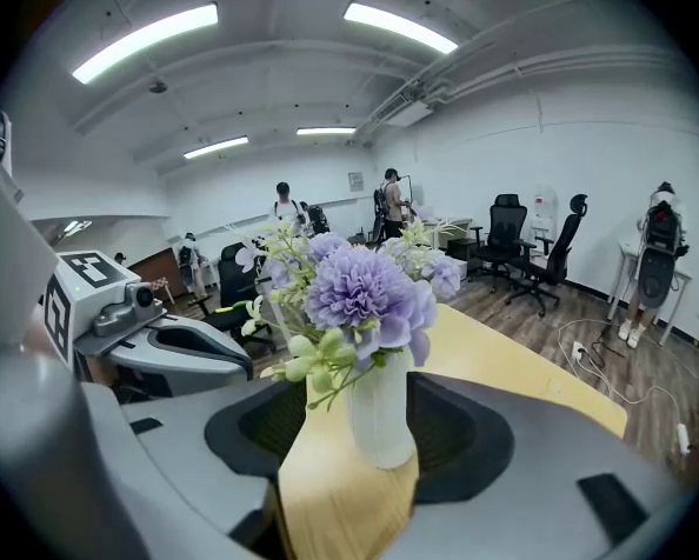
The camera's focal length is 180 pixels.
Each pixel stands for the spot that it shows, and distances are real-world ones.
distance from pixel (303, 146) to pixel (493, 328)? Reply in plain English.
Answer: The distance is about 19.3ft.
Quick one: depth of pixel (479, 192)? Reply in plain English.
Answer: Depth: 8.7ft.
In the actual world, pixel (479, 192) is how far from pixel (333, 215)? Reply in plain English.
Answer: Roughly 12.9ft in a straight line.
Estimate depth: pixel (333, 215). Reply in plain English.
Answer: It's about 17.5ft away.
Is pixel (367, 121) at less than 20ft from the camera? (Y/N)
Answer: Y
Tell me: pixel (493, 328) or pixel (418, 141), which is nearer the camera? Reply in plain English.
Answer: Pixel (493, 328) is nearer the lens.
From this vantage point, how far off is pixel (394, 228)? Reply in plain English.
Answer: 10.2ft from the camera.
